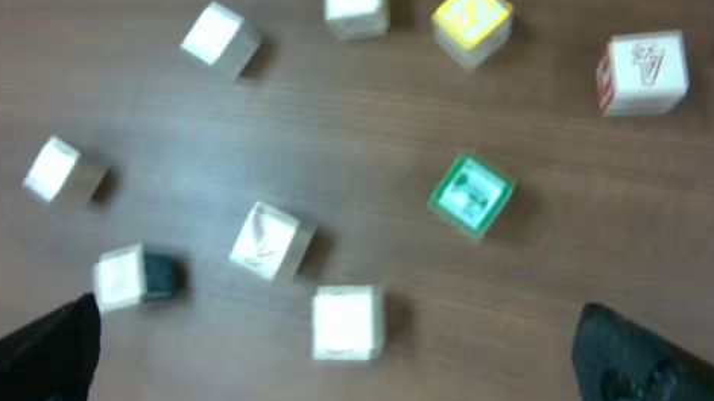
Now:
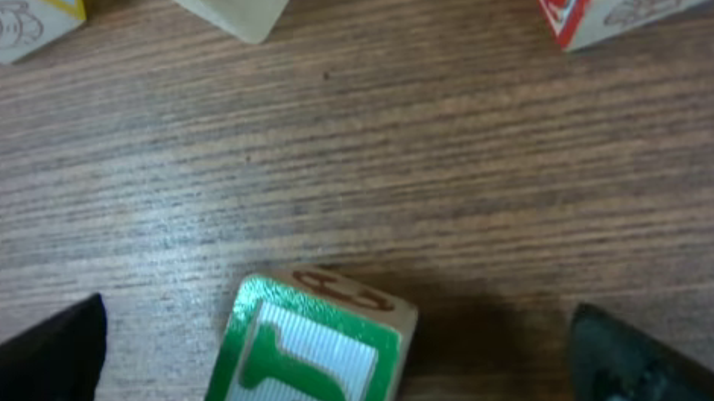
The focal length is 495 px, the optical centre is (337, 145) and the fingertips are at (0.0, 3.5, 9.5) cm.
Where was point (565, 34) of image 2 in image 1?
[603, 109]
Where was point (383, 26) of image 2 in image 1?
[530, 81]
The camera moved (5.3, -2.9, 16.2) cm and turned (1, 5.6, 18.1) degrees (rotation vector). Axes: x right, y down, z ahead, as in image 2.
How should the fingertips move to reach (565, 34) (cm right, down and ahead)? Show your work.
Same point in image 1: (603, 109)
Lens distortion: too large to triangulate
Depth by eye: about 10.3 cm
Right of the camera = (x - centre x) * depth / focal length = (565 - 337) * 10.3 / 495 = 4.7 cm
Down from the camera = (y - centre y) * depth / focal length = (34 - 145) * 10.3 / 495 = -2.3 cm
Offset = (right, down, depth) - fingertips = (4.7, -2.3, 10.3) - (0.0, 3.5, 9.5) = (4.7, -5.8, 0.8) cm
Between the fingers? no
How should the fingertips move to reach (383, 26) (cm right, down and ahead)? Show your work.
Same point in image 1: (530, 81)
Lens distortion: small
Without the rotation = (530, 81) rotated by (-1, -5.6, -18.1) degrees = (450, 44)
Parallax in x = 450 - 383 = 67 px
Pixels from centre = 450 - 337 = 113 px
Depth = (focal length * move right - pixels from centre * move ahead) / parallax = (495 * 5.3 - 113 * 16.2) / 67 = (2623.5 - 1830.6) / 67 = 792.9 / 67 = 11.8 cm
Right of the camera = (x - centre x) * depth / focal length = (383 - 337) * 11.8 / 495 = 1.1 cm
Down from the camera = (y - centre y) * depth / focal length = (26 - 145) * 11.8 / 495 = -2.8 cm
Offset = (right, down, depth) - fingertips = (1.1, -2.8, 11.8) - (0.0, 3.5, 9.5) = (1.1, -6.3, 2.3) cm
Between the fingers? no
